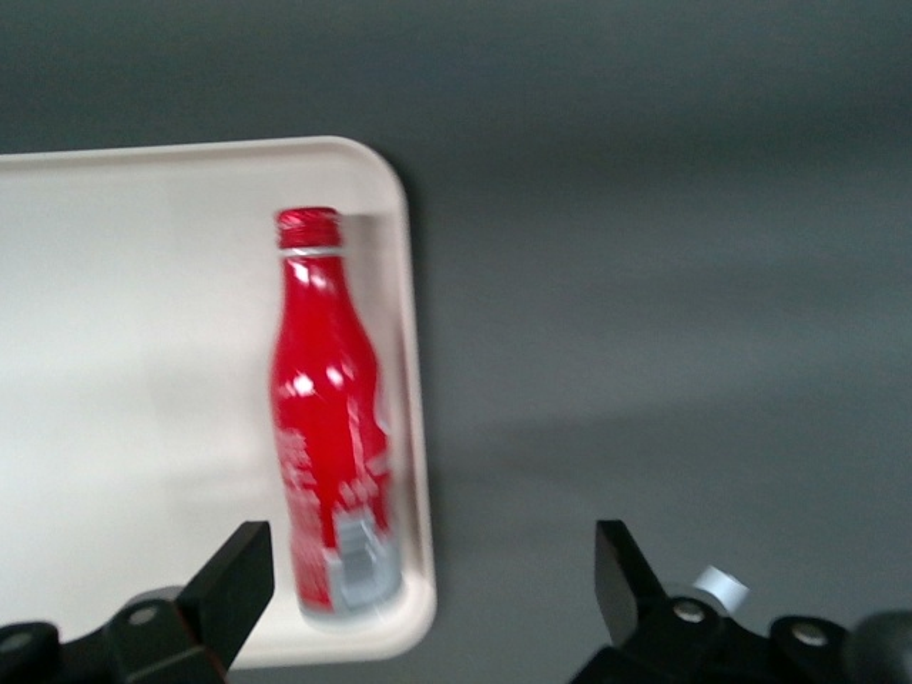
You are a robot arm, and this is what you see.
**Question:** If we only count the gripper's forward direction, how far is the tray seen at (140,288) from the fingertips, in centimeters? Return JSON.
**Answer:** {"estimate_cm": 12.8}

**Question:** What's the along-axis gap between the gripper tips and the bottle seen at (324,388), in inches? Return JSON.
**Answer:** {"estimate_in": 3.9}

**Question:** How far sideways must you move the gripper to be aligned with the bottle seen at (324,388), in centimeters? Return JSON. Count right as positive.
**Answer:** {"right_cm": -5.4}

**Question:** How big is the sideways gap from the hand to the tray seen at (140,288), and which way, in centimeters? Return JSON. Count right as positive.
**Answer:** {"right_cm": -15.3}

